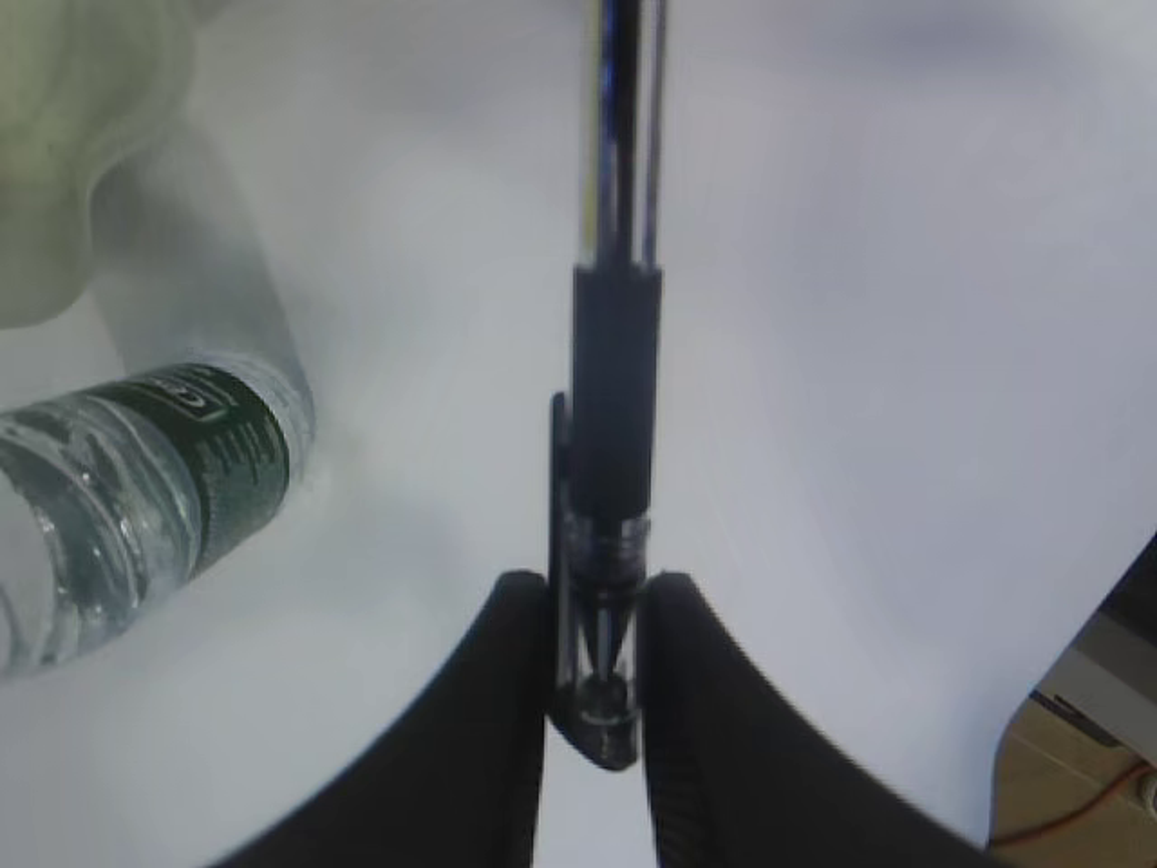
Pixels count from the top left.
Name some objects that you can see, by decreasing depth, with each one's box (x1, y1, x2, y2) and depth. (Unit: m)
1. pale green object: [0, 0, 192, 327], 0.285 m
2. clear bottle: [0, 356, 313, 678], 0.206 m

